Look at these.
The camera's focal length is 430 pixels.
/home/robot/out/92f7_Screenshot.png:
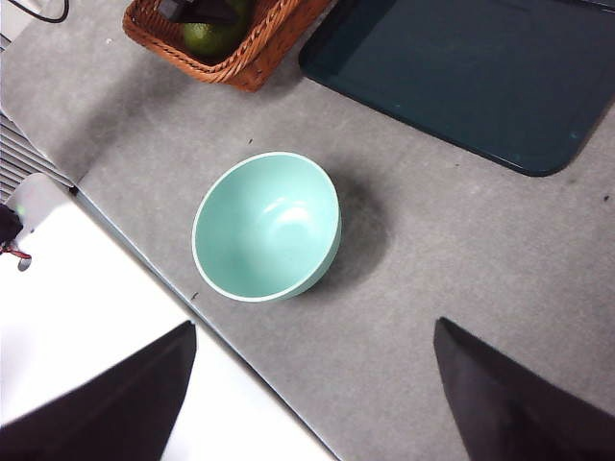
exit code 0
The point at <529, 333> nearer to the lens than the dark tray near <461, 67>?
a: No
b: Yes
b
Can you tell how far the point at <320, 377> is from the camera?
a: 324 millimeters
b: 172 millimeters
a
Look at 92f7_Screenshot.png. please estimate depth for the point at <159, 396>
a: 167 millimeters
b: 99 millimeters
b
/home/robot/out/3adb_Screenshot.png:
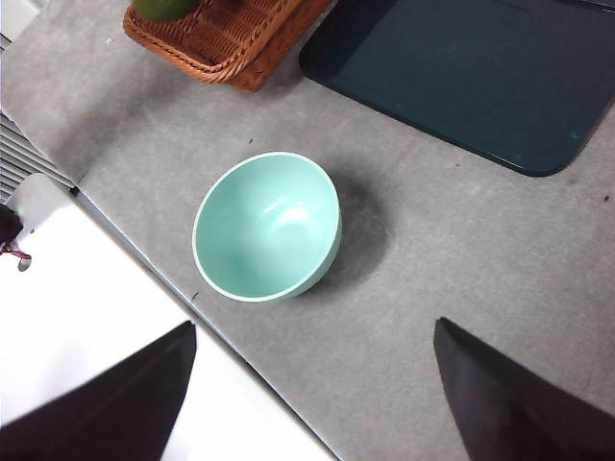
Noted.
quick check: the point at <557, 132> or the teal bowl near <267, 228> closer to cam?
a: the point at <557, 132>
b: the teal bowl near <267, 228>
a
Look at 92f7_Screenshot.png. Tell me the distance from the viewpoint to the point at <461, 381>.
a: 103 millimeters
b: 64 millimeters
a
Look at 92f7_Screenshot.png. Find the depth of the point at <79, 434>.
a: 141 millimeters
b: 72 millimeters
b
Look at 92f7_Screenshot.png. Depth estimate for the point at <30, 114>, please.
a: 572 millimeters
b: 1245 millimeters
a
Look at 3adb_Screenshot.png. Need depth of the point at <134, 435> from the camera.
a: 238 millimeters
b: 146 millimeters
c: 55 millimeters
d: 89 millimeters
d
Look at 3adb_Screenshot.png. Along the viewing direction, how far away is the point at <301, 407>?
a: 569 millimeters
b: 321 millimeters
b
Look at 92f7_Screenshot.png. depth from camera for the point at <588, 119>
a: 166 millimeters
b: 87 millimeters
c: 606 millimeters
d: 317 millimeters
d
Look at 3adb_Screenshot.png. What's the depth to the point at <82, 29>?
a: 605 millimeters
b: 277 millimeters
a
